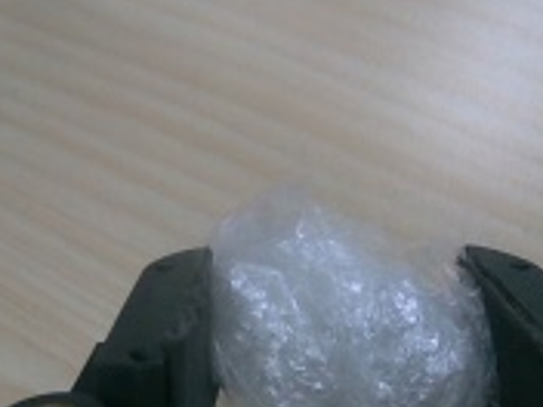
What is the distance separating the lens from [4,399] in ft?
0.419

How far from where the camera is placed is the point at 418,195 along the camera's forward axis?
16.2 centimetres

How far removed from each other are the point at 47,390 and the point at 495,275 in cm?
8.8

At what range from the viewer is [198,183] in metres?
0.162

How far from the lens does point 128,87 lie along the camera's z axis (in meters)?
0.182

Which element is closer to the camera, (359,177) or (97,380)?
(97,380)

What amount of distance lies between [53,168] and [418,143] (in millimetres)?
91

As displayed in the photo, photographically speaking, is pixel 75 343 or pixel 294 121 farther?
pixel 294 121

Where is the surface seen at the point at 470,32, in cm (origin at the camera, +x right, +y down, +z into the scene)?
(5.8, -5.0, 20.0)

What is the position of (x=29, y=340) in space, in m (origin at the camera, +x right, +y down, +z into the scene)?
(-0.050, 0.028, 0.136)

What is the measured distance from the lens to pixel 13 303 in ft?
0.462

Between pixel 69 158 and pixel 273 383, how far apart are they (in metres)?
0.099

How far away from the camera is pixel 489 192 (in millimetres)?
163

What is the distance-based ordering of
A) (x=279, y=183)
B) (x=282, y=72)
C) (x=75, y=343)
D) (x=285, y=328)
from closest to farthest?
(x=285, y=328)
(x=75, y=343)
(x=279, y=183)
(x=282, y=72)

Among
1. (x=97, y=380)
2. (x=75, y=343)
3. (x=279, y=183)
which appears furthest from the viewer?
(x=279, y=183)

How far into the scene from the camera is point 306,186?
0.162 meters

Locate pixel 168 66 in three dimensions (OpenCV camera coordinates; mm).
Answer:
(-28, -37, 188)

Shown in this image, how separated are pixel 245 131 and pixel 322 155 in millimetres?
21

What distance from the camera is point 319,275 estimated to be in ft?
0.309

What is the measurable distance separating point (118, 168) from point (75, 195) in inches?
0.49

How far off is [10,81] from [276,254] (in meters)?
0.116

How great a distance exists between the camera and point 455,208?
159 mm
